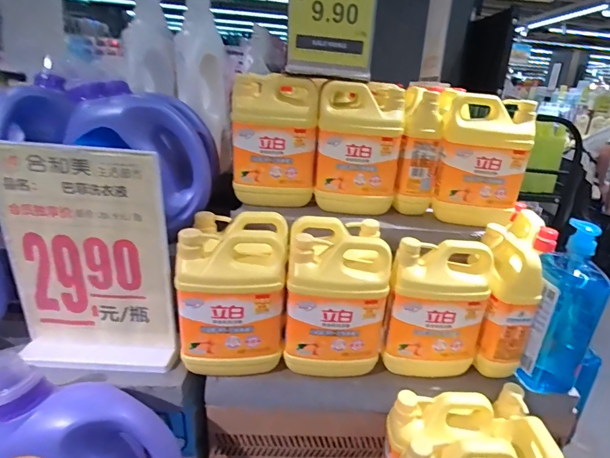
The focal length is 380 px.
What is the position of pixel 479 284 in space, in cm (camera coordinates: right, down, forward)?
(25.6, 8.2, 53.7)

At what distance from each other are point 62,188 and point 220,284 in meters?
0.24

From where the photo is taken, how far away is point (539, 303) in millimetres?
544

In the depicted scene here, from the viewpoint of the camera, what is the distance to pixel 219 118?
869mm

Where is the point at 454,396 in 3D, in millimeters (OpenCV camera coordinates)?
(220, 247, 544)

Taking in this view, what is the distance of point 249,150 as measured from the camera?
0.67m

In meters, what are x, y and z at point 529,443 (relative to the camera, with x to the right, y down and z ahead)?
(0.301, 0.287, 0.483)

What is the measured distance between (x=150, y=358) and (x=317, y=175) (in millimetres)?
401

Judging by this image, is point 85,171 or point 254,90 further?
point 254,90

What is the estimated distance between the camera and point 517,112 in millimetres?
620

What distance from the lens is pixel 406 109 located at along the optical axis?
68.1cm

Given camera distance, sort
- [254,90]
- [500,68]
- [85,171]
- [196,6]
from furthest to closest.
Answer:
[500,68], [196,6], [254,90], [85,171]

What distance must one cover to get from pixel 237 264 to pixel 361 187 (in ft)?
0.91

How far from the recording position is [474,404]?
0.53 m

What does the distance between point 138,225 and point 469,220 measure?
56.1 centimetres

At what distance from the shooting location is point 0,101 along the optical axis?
2.096 feet

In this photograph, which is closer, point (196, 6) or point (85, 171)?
point (85, 171)

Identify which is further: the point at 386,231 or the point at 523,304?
the point at 386,231

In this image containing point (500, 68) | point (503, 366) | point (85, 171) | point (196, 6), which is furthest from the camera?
point (500, 68)

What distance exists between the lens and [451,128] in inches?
25.32

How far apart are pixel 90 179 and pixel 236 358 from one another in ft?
1.03

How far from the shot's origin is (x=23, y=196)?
1.807 feet

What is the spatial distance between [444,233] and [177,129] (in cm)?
50.4
